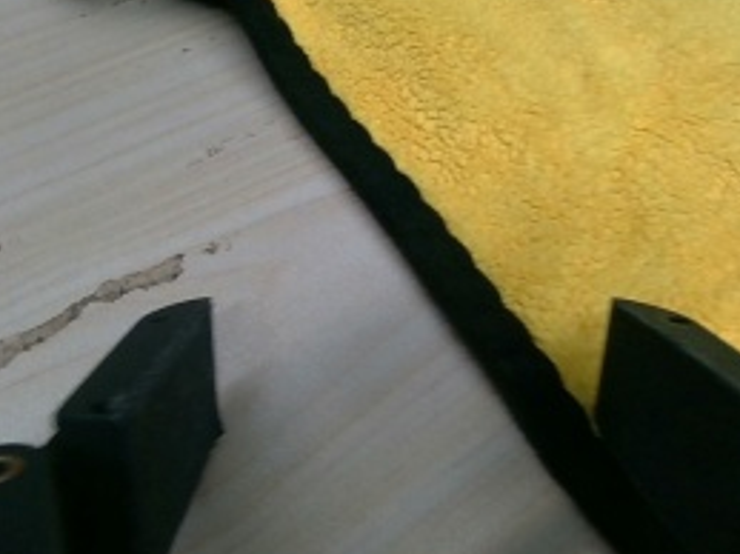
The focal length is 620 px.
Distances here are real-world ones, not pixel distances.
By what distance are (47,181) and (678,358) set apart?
12.3cm

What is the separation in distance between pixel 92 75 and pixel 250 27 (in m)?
0.039

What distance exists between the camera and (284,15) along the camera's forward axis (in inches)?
6.07

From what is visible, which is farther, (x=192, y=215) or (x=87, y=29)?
(x=87, y=29)

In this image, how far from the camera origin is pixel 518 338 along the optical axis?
0.114m

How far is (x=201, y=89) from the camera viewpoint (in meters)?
0.145

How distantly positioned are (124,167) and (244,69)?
0.125 ft

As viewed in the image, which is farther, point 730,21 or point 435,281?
point 730,21

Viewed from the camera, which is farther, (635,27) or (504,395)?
(635,27)

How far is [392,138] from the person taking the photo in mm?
139

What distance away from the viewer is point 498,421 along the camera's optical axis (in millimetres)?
107

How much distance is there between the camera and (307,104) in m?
0.142

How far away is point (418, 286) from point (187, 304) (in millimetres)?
47

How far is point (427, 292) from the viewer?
119 mm

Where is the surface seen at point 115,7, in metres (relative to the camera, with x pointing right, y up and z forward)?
(-0.065, 0.069, 0.159)

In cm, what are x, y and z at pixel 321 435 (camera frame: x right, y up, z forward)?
(-0.8, -2.7, 10.5)

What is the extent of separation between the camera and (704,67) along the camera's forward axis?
0.150m

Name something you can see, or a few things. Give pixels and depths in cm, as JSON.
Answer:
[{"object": "black hem", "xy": [464, 292], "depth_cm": 11.8}]
